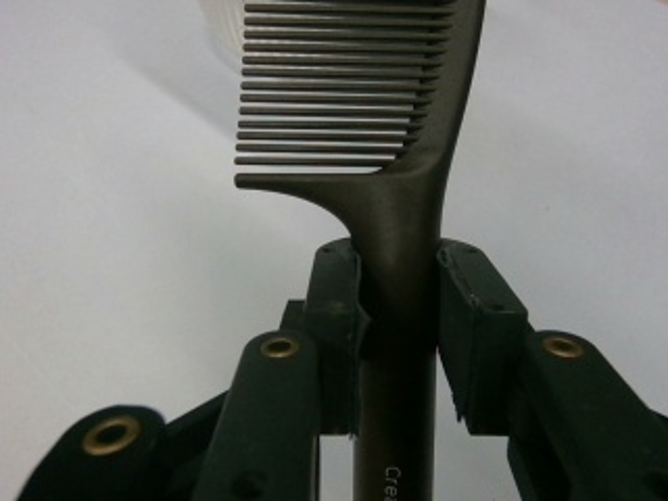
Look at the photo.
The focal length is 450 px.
Query: How far do you reckon the surface at (564,295) is from the surface at (575,197) in cm?
Result: 5.3
Query: Estimate the camera's range to the surface at (159,347). (Unit: cm)
Result: 19.7
Query: Please give distance of the surface at (666,230) from the surface at (21,393). (Unit: cm)
Result: 29.5
Query: what is distance of the surface at (378,435) to the camera
(Unit: cm)
Result: 8.4
Query: Please tell me the depth of the surface at (564,295) as seen from the camera. (Unit: cm)
Result: 19.5
Query: Is the surface at (82,69) nearer to the point the photo was taken from than the surface at (21,393)? (yes/no)
Result: no
Query: What's the depth to the surface at (666,230) in cm?
Result: 20.6
